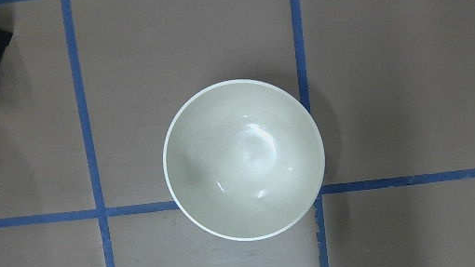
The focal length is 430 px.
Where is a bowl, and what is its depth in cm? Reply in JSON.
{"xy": [244, 149], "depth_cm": 47.2}
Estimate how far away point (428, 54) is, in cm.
45.1
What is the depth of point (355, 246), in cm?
48.1
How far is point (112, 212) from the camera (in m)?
0.481
